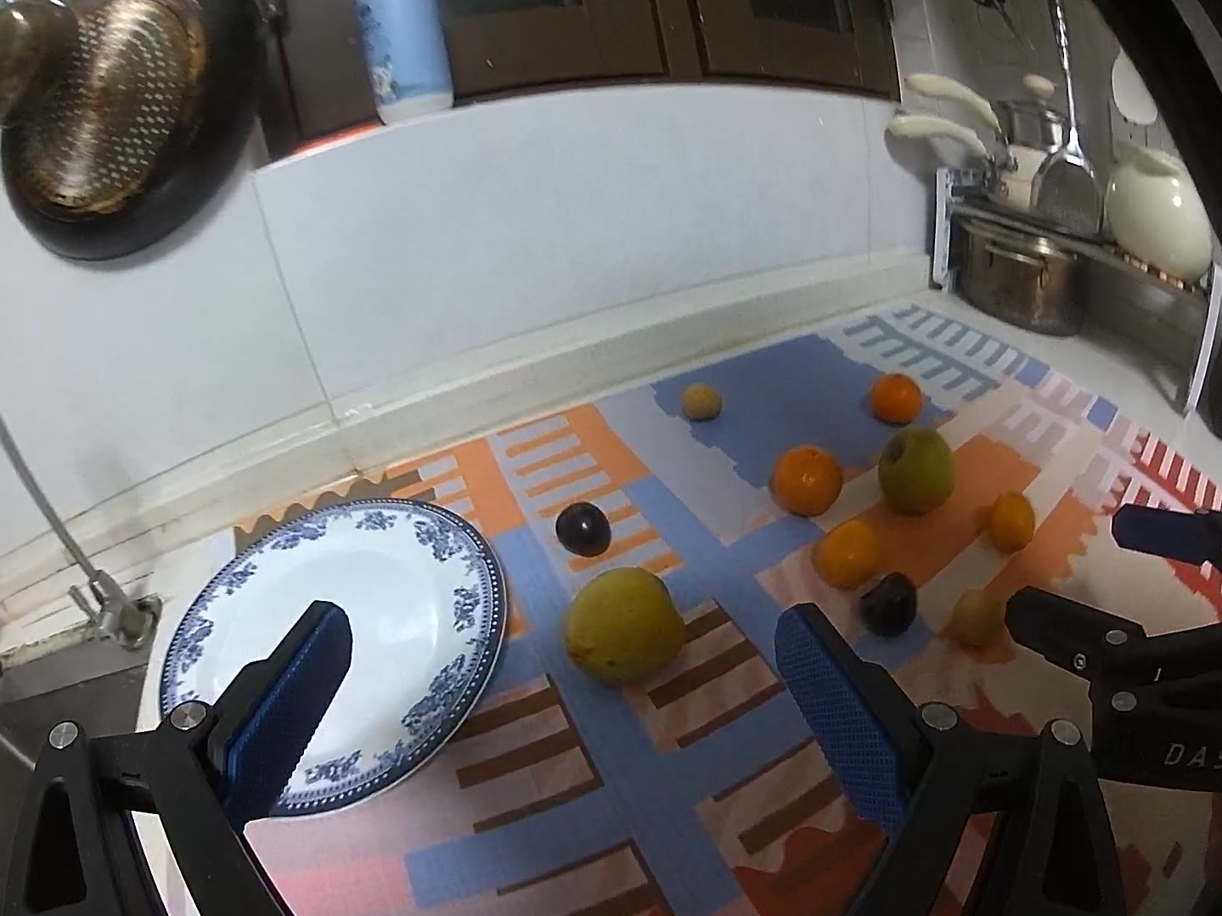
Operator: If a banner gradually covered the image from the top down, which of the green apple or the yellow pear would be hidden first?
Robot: the green apple
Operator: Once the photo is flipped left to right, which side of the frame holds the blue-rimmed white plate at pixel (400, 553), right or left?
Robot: right
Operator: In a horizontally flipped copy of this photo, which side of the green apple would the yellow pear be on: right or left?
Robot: right
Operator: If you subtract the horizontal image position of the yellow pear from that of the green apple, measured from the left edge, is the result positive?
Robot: yes
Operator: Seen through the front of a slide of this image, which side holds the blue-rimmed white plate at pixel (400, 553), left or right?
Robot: left
